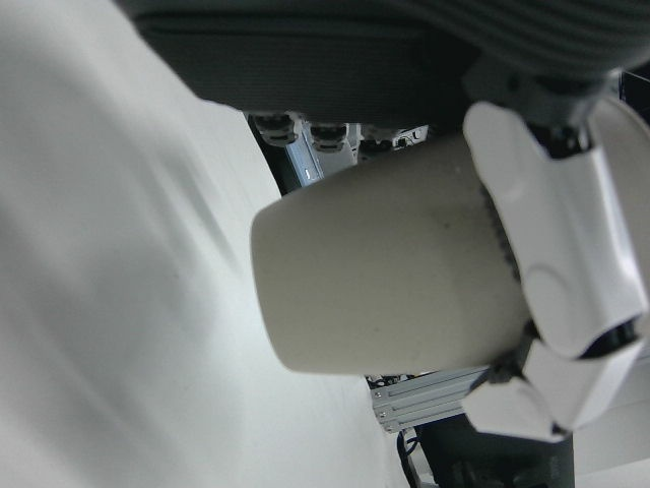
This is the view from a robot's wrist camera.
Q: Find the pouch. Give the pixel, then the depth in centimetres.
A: Not in the image.
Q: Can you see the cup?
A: Yes.
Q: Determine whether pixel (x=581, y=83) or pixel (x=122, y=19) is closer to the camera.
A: pixel (x=581, y=83)
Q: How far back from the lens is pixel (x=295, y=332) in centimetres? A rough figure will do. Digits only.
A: 12
